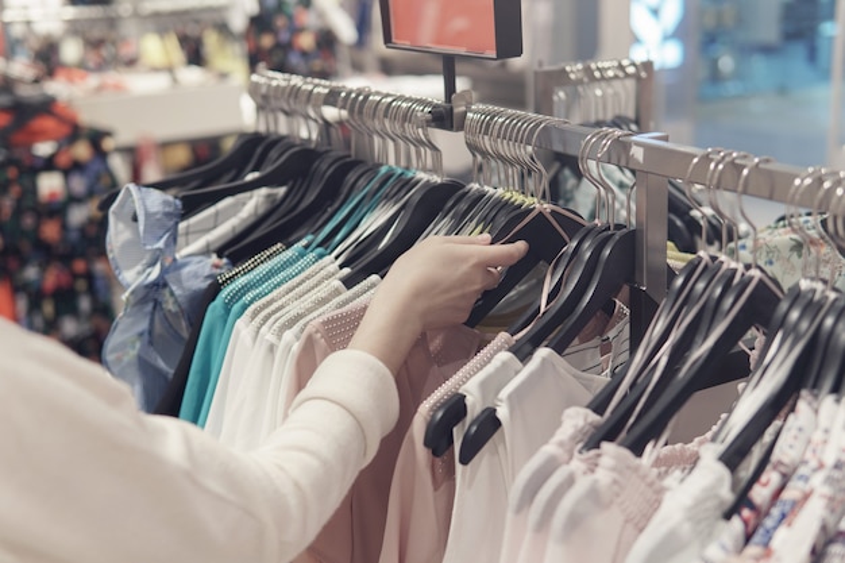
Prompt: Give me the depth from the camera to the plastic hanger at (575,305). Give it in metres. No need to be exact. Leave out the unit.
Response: 1.27

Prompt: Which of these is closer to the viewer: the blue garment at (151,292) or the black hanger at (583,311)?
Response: black hanger

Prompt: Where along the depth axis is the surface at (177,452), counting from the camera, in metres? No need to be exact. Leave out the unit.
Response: 1.10

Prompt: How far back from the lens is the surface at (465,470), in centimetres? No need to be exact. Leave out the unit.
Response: 120

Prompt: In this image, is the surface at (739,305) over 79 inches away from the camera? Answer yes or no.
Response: no

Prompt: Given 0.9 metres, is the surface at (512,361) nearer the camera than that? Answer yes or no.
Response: no

